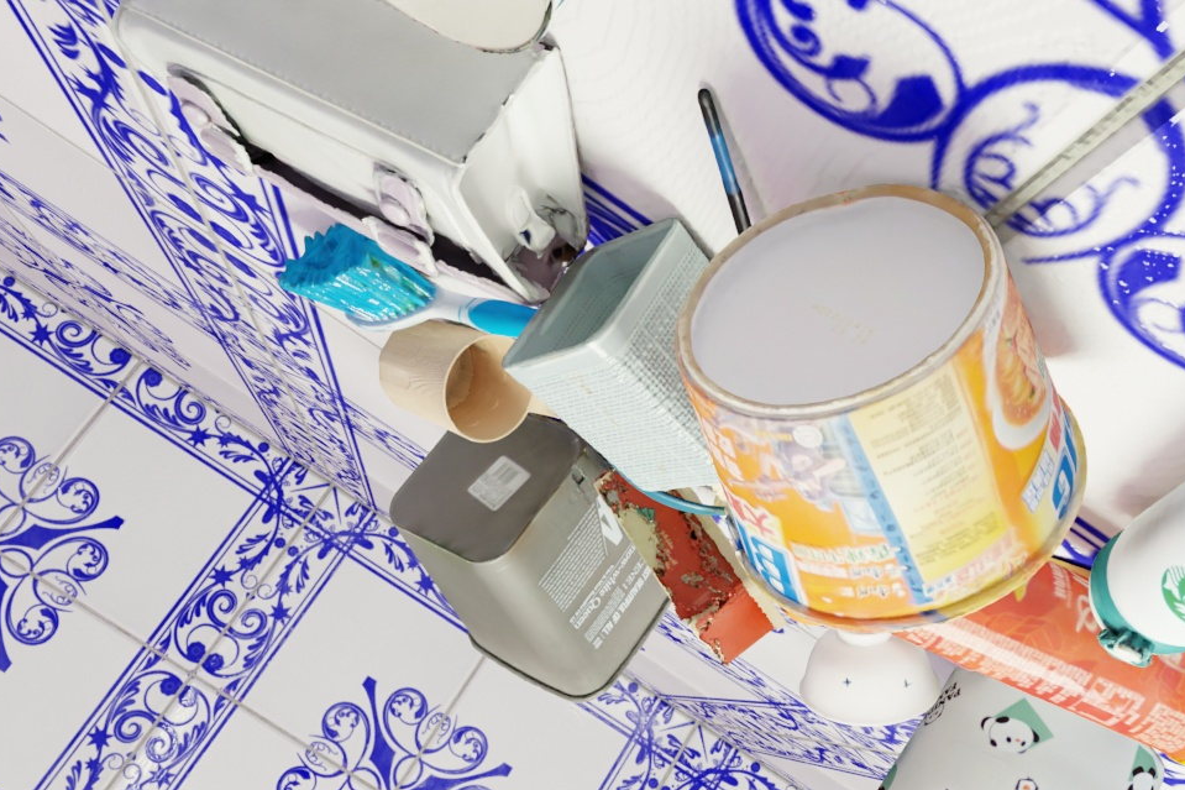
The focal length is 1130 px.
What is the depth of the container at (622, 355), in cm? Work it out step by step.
Edges: (665, 219), (665, 492)
Real size ~ 14.0 cm
Size in the image = 492 - 219 = 273 px
Depth = focal length * real size / size in the image = 1130 * 14.0 / 273 = 57.9 cm
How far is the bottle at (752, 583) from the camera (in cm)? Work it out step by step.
Edges: (693, 487), (783, 628)
Real size ~ 12.4 cm
Size in the image = sqrt((783 - 693)**2 + (628 - 487)**2) = 167 px
Depth = focal length * real size / size in the image = 1130 * 12.4 / 167 = 83.9 cm
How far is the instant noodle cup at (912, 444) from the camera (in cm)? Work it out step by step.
Edges: (802, 202), (952, 617)
Real size ~ 17.0 cm
Size in the image = sqrt((952 - 802)**2 + (617 - 202)**2) = 441 px
Depth = focal length * real size / size in the image = 1130 * 17.0 / 441 = 43.6 cm
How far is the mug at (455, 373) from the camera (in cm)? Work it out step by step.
Edges: (379, 364), (552, 414)
Real size ~ 14.5 cm
Size in the image = sqrt((552 - 379)**2 + (414 - 364)**2) = 180 px
Depth = focal length * real size / size in the image = 1130 * 14.5 / 180 = 91.0 cm
